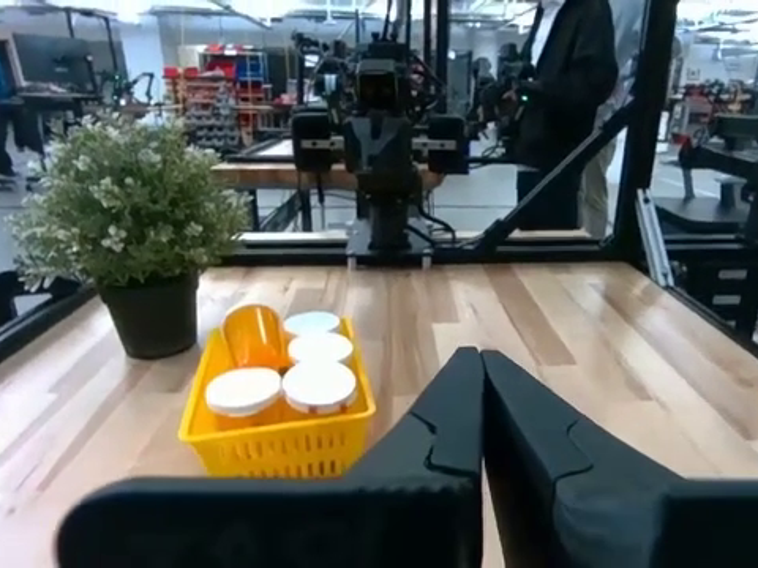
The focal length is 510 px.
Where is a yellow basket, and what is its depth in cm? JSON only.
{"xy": [305, 448], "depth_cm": 31.3}
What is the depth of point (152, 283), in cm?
44.4
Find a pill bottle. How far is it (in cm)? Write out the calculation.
Pixel: (324, 347)
Opposite edges: (288, 347), (352, 349)
Apparent size = √((352 - 288)² + (349 - 347)²) = 64 px
Physical size ≈ 4.6 cm
Distance from the camera = focal length × physical size / apparent size = 510 × 4.6 / 64 = 36.7 cm
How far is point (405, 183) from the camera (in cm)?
70.1
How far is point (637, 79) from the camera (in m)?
0.705
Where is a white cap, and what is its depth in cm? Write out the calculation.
Pixel: (242, 392)
Opposite edges: (206, 392), (280, 392)
Apparent size = 280 - 206 = 74 px
Physical size ≈ 4.6 cm
Distance from the camera = focal length × physical size / apparent size = 510 × 4.6 / 74 = 31.7 cm
